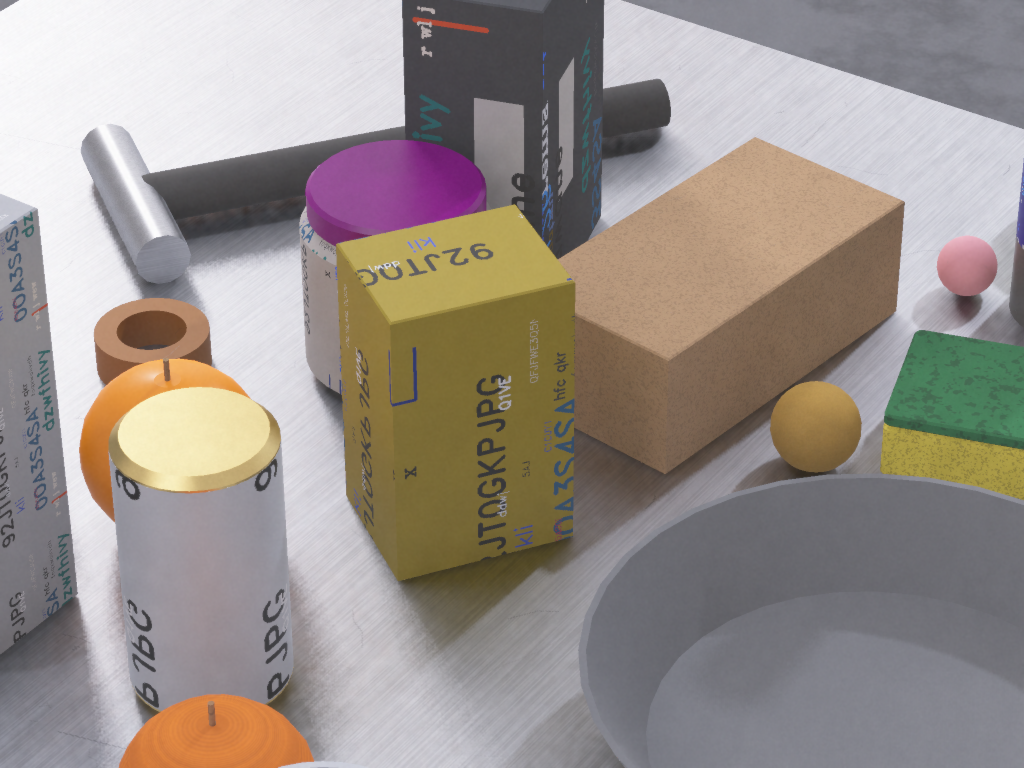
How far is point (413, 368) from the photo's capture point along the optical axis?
129.3 cm

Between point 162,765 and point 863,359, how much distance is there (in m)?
0.456

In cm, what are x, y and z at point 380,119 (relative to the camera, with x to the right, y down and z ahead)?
(-6.8, -13.6, 166.4)

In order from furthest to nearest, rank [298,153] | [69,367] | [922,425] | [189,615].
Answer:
[298,153], [69,367], [922,425], [189,615]

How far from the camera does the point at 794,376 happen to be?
1.466m

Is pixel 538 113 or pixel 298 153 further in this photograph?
pixel 298 153

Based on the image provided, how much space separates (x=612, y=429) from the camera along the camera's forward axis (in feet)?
4.669

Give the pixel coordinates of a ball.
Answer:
(815, 426)

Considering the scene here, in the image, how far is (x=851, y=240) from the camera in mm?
1457

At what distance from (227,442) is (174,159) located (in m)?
0.431

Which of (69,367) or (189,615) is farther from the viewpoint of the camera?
(69,367)

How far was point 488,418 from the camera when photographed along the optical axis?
1322 millimetres

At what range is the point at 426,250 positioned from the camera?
1.320 m

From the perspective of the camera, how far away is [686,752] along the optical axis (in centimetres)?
125.9

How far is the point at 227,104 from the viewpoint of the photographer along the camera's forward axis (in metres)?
1.677

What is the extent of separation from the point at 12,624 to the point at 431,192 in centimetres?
27.2

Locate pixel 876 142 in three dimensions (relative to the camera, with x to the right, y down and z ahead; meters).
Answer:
(0.186, -0.123, 1.643)

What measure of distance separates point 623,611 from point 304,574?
151 mm
